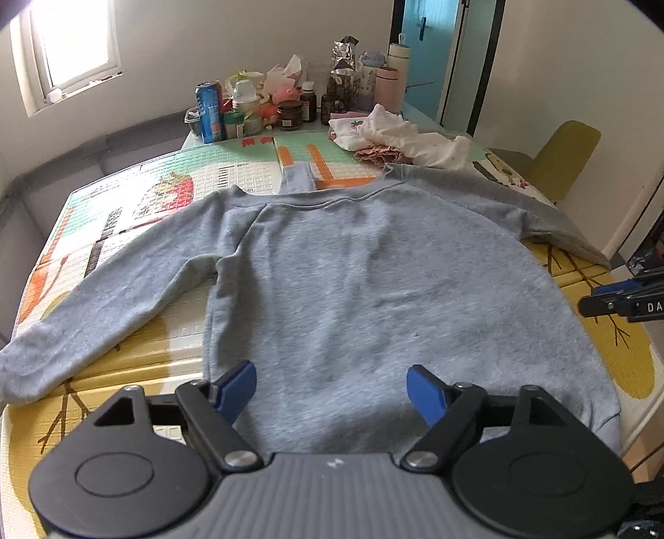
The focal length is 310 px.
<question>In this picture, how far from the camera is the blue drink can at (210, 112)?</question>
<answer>64.0 cm</answer>
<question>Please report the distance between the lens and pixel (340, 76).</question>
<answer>74.3 cm</answer>
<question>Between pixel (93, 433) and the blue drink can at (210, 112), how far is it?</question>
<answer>79.5 cm</answer>
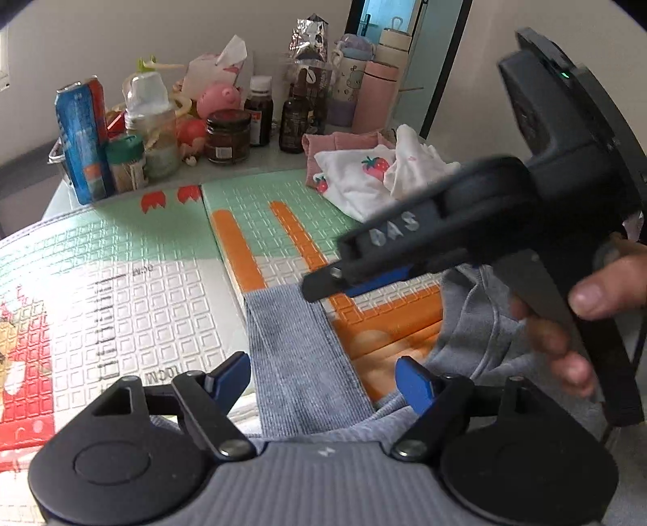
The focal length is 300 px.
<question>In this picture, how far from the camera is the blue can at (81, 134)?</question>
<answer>25.3 cm</answer>
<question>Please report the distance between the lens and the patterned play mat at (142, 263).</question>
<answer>26.2 cm</answer>
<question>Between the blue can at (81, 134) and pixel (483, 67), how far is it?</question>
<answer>181.5 cm</answer>
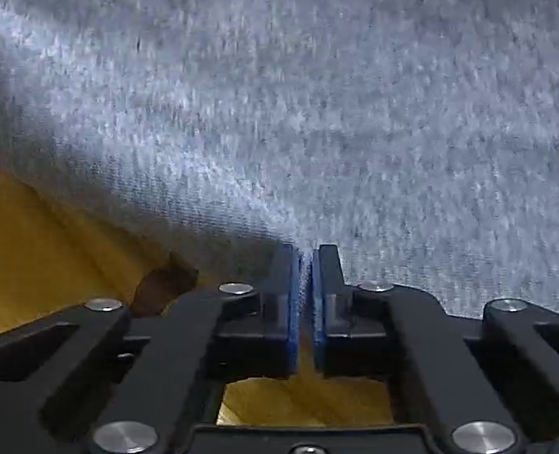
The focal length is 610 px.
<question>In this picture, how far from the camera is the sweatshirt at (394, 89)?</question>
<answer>19.5 cm</answer>
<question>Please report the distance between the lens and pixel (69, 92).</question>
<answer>17.8 cm</answer>
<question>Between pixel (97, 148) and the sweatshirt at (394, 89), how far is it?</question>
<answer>9.6 cm</answer>
